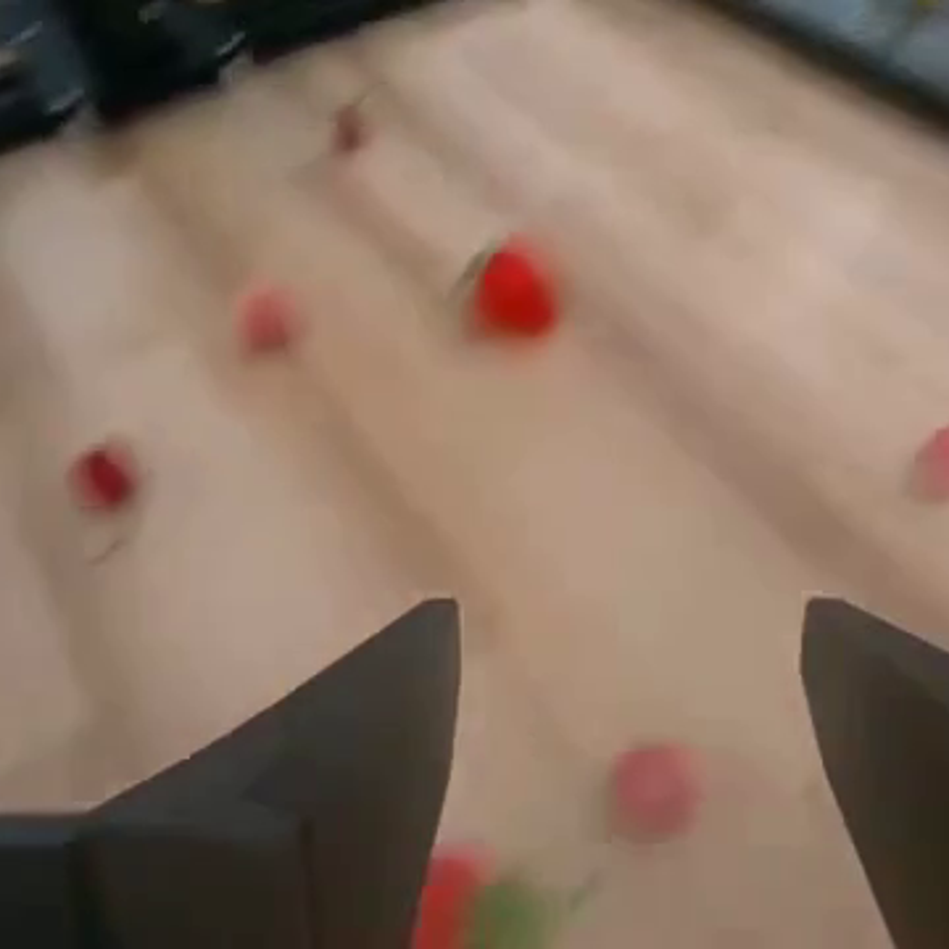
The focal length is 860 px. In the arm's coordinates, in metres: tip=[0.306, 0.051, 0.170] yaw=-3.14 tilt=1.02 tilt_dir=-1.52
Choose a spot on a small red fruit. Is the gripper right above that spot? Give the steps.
Small red fruit: at (655, 794)
Going straight down, the gripper lands at: (646, 923)
Offset right in the image ~ 0.005 m
Offset up in the image ~ 0.039 m
Image right, in the arm's axes = (cos(yaw), sin(yaw)) = (cos(-3.14), sin(-3.14)) = (-1.000, -0.002)
Image up, in the arm's axes = (-sin(yaw), cos(yaw)) = (0.002, -1.000)
Move = offset right * image right + offset up * image up = 0.005 * (-1.000, -0.002) + 0.039 * (0.002, -1.000) = (-0.005, -0.039) m
Goal = tip + move = (0.306, 0.051) + (-0.005, -0.039) = (0.301, 0.012) m
Length of the move = sqrt((-0.005)**2 + (-0.039)**2) = 0.039 m
Lined up (within 0.02 m)? 0.039 >= 0.02, so no
